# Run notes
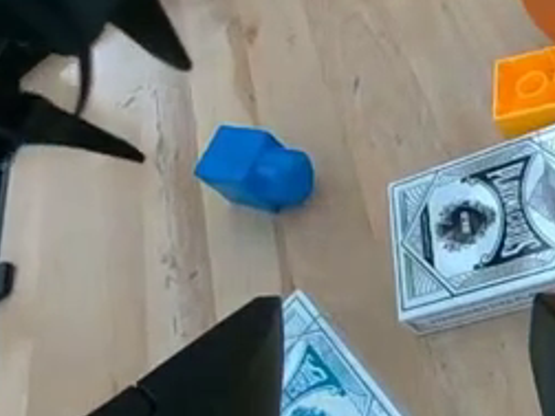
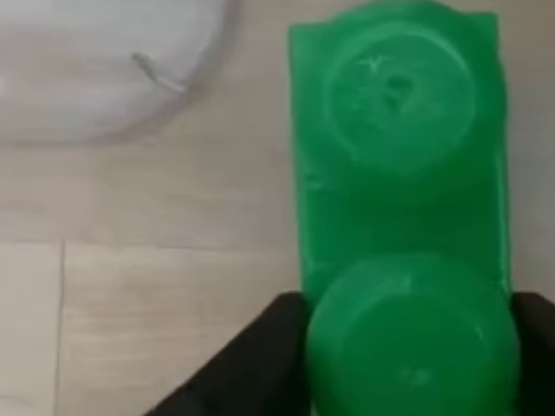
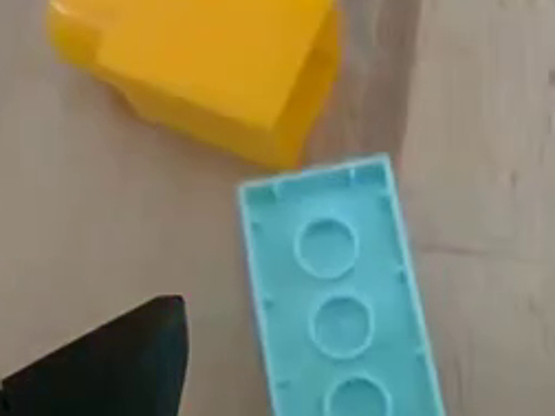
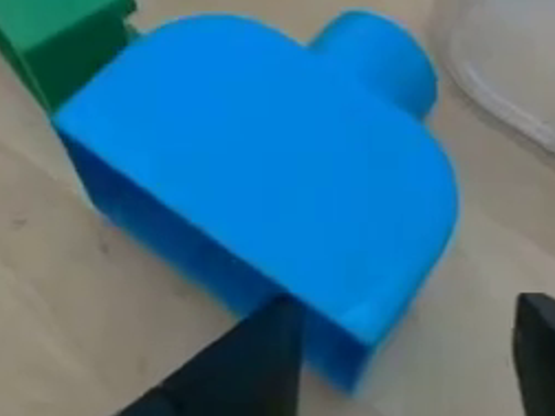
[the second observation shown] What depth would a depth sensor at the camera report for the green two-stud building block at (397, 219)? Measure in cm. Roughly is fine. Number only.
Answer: 10
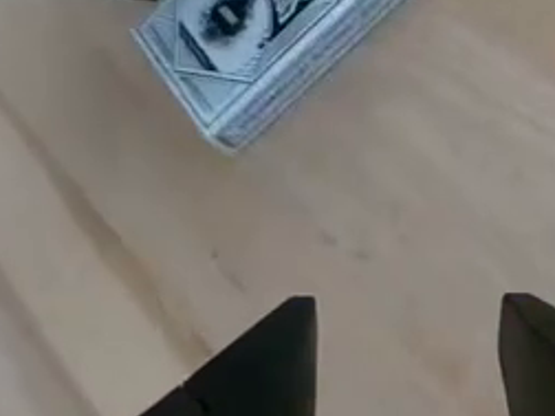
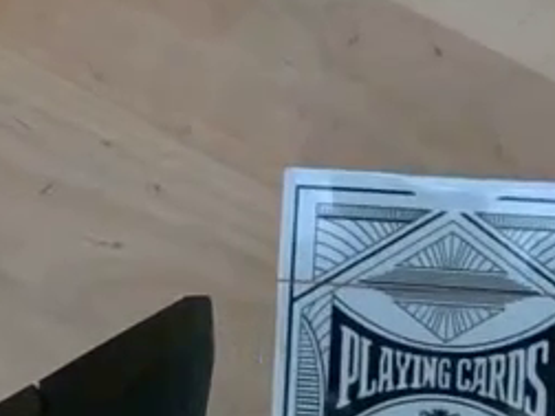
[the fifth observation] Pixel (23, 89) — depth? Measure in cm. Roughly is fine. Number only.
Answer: 33
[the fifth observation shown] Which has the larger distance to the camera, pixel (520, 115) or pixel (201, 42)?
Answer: pixel (201, 42)
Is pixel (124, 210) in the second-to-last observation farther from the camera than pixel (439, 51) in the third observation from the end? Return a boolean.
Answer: true
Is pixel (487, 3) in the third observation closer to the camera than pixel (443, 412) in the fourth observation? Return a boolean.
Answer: false
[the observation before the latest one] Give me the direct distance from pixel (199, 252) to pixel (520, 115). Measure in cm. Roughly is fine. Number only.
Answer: 12
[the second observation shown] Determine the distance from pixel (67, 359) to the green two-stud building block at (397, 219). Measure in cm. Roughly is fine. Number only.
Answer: 7
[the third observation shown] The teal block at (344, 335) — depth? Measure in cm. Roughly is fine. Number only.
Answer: 13
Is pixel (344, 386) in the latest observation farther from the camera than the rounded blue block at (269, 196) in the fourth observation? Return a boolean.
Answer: true
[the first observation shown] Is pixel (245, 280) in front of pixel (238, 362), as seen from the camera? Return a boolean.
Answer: false
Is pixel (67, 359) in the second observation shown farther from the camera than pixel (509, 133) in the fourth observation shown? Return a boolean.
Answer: false
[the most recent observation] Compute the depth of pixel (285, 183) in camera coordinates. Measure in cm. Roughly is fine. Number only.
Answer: 15
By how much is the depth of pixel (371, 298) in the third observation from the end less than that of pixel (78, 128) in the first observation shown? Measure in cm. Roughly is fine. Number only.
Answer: 19
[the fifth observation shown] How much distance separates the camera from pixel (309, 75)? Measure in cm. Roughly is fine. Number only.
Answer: 25
